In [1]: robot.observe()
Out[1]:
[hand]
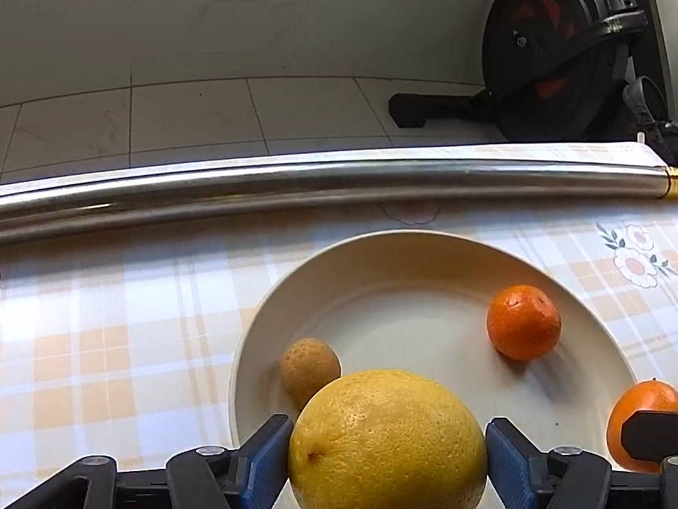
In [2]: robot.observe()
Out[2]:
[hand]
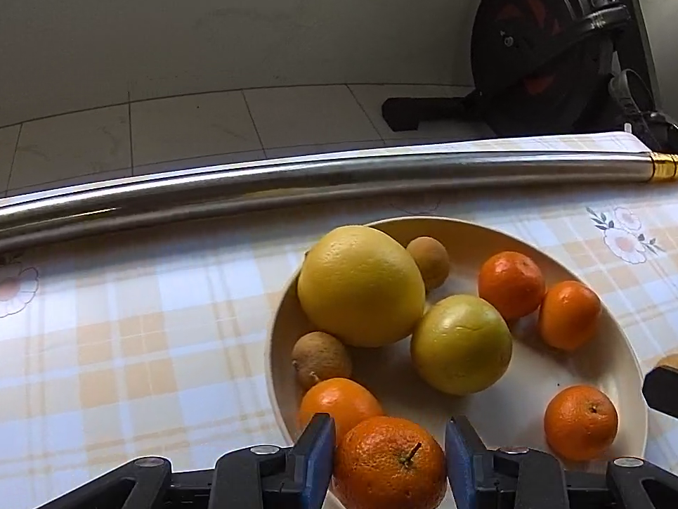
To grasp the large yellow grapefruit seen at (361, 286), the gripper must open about 60 mm.
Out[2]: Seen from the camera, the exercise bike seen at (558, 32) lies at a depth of 1006 mm.
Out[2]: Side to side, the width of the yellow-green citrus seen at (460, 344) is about 46 mm.
